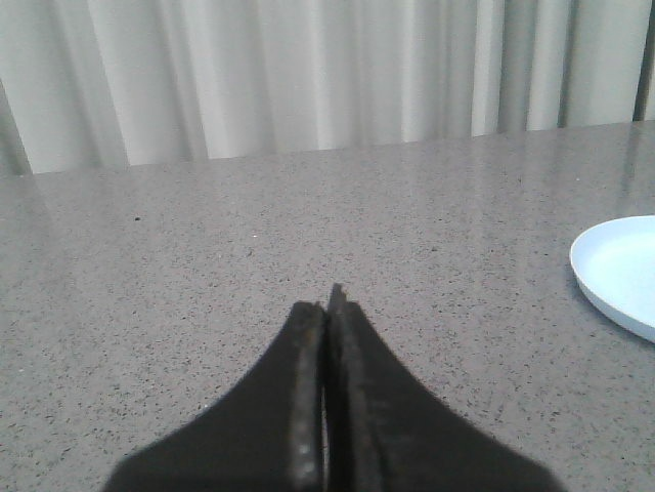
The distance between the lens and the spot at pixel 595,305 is 37.5 cm.
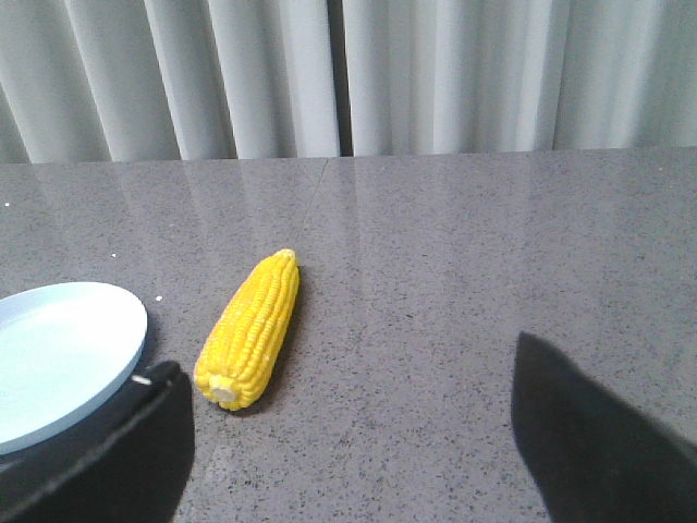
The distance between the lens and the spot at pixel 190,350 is 43.4 cm.
